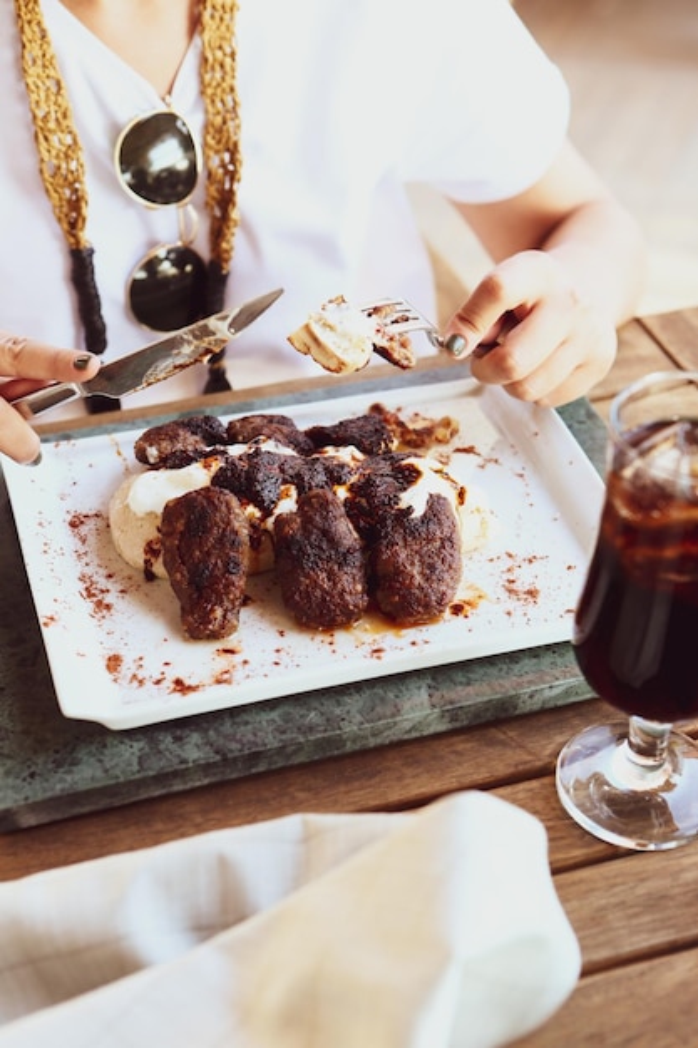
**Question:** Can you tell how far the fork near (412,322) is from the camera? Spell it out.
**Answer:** one hundred six centimetres

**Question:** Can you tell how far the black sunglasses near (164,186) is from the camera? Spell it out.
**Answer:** one hundred seventeen centimetres

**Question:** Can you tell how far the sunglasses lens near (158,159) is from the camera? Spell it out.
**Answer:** one hundred seventeen centimetres

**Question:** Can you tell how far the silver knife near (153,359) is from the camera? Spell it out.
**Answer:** one hundred three centimetres

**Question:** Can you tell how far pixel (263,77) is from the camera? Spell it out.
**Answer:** one hundred eighteen centimetres

